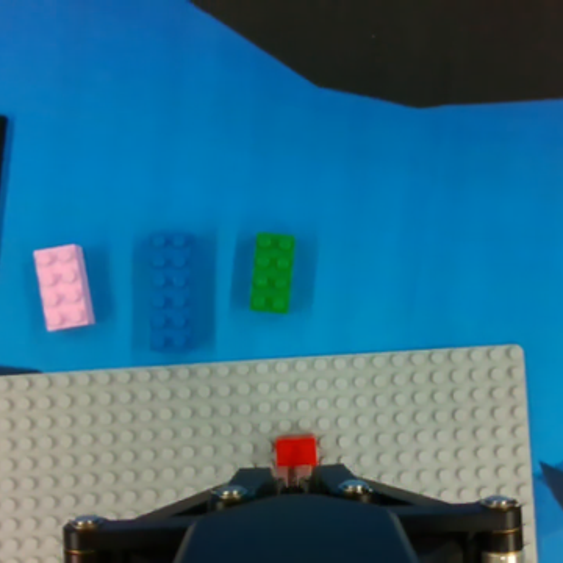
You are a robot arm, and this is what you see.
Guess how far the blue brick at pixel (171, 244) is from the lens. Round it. 29 cm
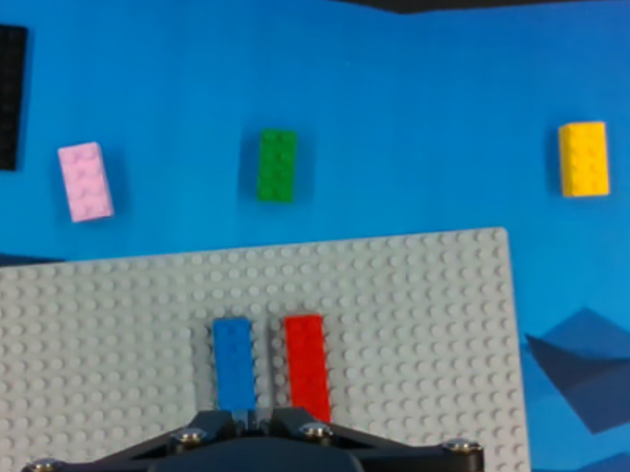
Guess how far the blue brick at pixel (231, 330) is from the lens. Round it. 30 cm
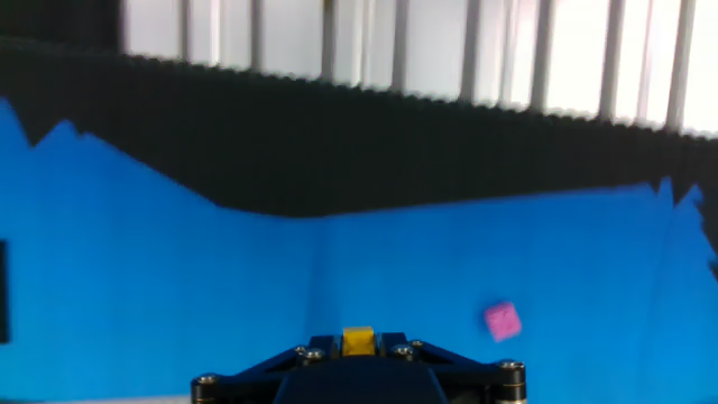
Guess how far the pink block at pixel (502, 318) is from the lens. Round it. 31 cm
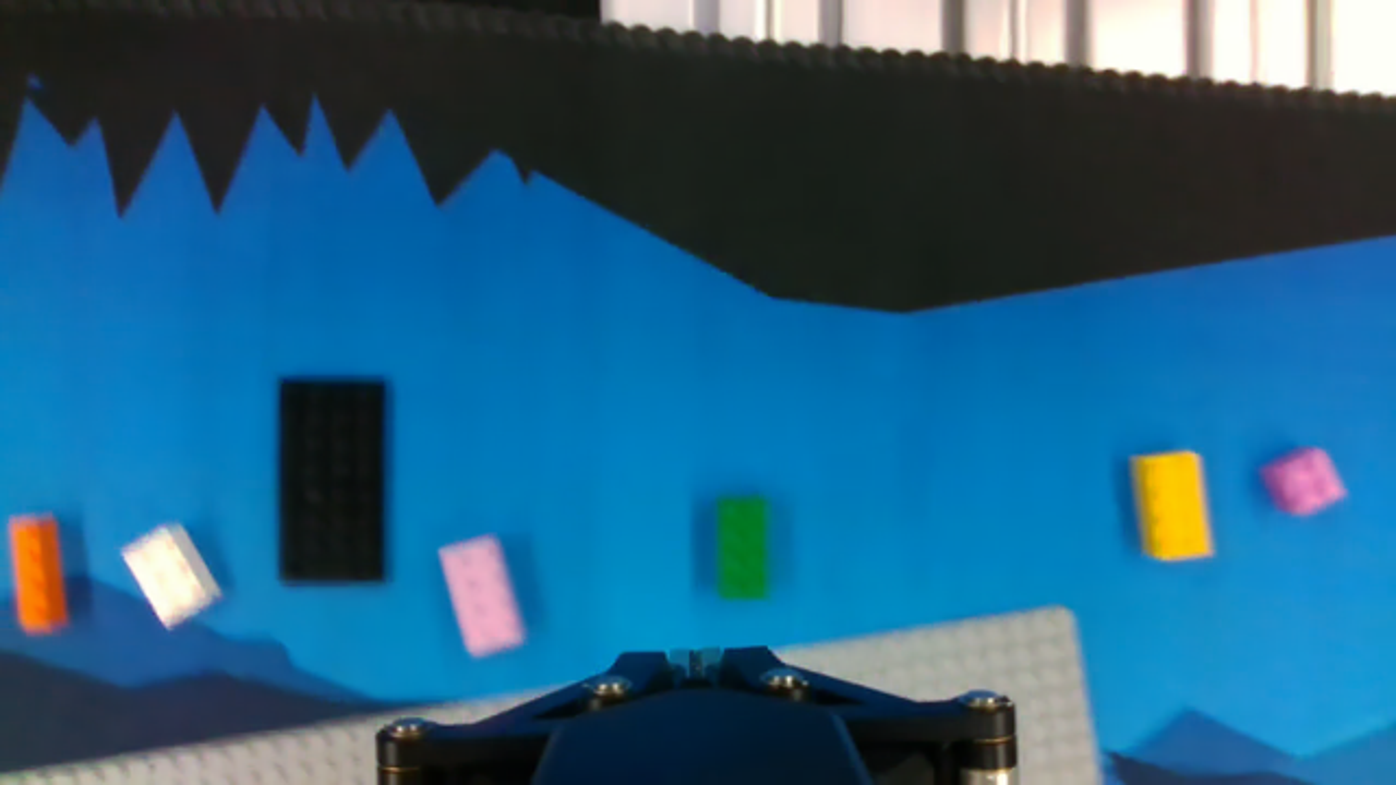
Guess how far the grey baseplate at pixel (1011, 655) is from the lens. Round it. 31 cm
